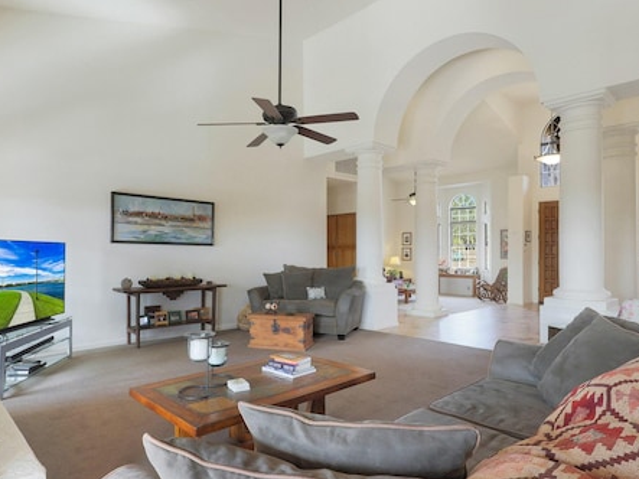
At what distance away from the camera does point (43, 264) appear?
141 inches

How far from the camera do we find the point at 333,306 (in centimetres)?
514

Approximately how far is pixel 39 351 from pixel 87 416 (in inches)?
52.8

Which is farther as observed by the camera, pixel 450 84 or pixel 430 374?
pixel 450 84

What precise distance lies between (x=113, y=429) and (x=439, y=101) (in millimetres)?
6390

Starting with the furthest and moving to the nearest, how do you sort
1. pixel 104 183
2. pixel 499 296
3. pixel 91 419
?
pixel 499 296, pixel 104 183, pixel 91 419

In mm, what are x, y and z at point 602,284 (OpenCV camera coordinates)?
(2635, 436, 4120)

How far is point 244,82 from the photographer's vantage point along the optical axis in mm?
5898

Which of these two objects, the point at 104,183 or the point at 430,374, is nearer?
the point at 430,374

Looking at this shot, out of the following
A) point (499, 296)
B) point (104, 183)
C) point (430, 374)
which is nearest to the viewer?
point (430, 374)

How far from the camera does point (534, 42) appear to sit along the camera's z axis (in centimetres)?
427

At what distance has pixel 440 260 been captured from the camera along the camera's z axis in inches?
474

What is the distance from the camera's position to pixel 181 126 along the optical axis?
5274mm

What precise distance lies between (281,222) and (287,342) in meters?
2.35

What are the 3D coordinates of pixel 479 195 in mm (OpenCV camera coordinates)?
(4133, -1124, 11356)

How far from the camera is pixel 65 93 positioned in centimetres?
435

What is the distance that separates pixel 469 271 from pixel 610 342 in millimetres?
9771

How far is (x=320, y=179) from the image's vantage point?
23.1 ft

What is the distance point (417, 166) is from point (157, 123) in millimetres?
4229

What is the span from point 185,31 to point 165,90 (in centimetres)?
81

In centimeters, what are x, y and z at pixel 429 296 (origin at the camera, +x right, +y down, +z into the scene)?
(182, 97, 718)

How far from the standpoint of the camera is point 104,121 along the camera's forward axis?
4.62 m

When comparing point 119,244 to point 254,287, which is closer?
point 119,244
